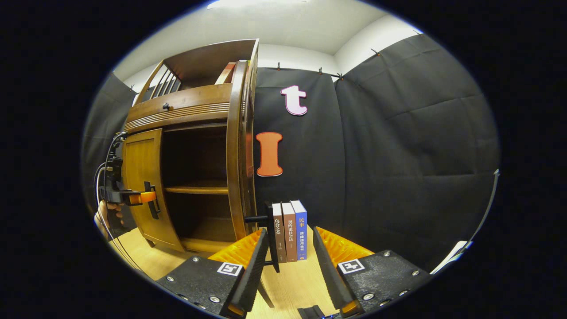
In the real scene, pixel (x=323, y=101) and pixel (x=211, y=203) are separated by 120.8 centimeters, point to point.
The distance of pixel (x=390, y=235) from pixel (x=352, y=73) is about 138.3 centimeters.
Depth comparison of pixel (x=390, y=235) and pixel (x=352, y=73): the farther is pixel (x=352, y=73).
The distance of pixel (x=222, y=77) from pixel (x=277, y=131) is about 57.8 centimeters.
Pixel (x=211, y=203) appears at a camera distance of 78.8 centimeters.
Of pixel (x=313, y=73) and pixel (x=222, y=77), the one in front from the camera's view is pixel (x=222, y=77).
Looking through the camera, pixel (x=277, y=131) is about 99.6 centimeters away.
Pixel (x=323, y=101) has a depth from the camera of 104.3 centimeters.
